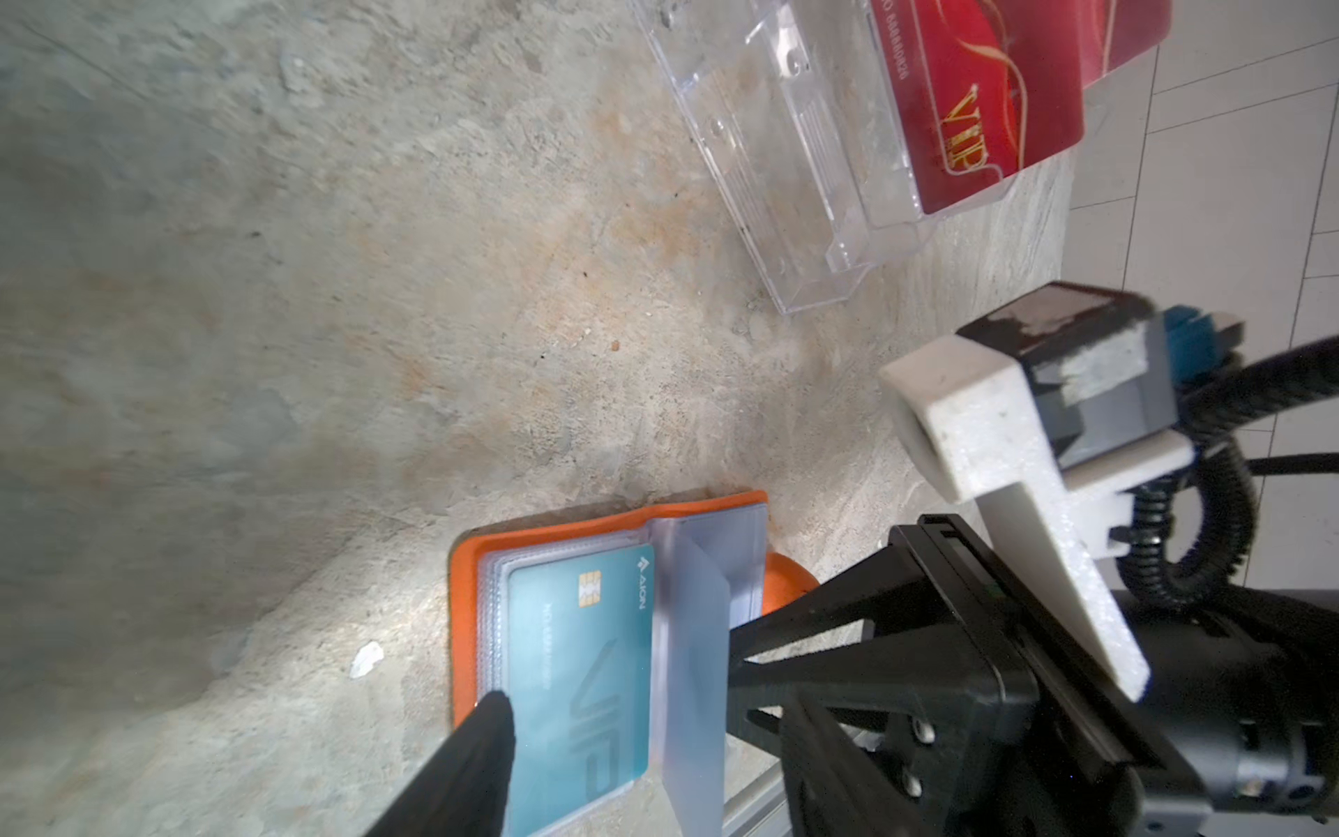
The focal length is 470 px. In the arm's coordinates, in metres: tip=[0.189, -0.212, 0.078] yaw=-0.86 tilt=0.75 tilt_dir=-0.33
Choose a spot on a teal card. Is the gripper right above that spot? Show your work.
Teal card: at (580, 652)
Going straight down, the gripper lands at: (512, 606)
Error right in the picture ≈ 0.023 m
Error up in the picture ≈ -0.021 m
Picture right, in the arm's axes = (cos(yaw), sin(yaw)) = (cos(-0.86), sin(-0.86)) = (0.652, -0.758)
Picture up, in the arm's axes = (-sin(yaw), cos(yaw)) = (0.758, 0.652)
Move = error right * picture right + error up * picture up = 0.023 * (0.652, -0.758) + (-0.021) * (0.758, 0.652) = (-0.001, -0.031) m
Goal = tip + move = (0.189, -0.212) + (-0.001, -0.031) = (0.188, -0.243) m
Distance to move = sqrt((-0.001)^2 + (-0.031)^2) = 0.031 m
Lined up (within 0.02 m)? 0.031 >= 0.02, so no
